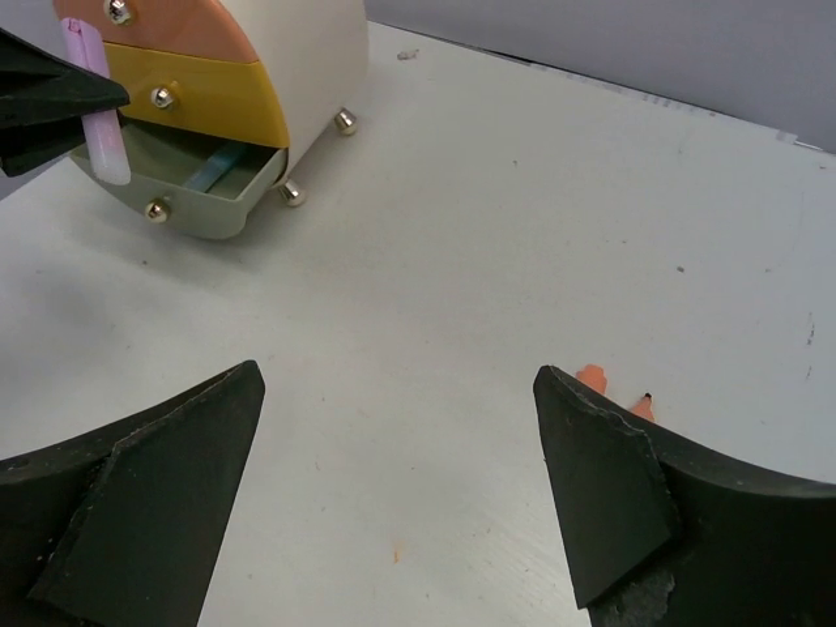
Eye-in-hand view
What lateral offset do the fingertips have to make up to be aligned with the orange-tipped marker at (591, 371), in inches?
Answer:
Around 5.5 inches to the right.
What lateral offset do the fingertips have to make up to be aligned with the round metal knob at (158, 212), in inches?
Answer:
Around 9.6 inches to the left.
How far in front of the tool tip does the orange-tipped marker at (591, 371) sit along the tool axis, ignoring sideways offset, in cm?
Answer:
Looks like 13.9 centimetres.
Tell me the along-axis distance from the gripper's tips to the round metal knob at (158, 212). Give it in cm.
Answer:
30.5 centimetres in the pointing direction.
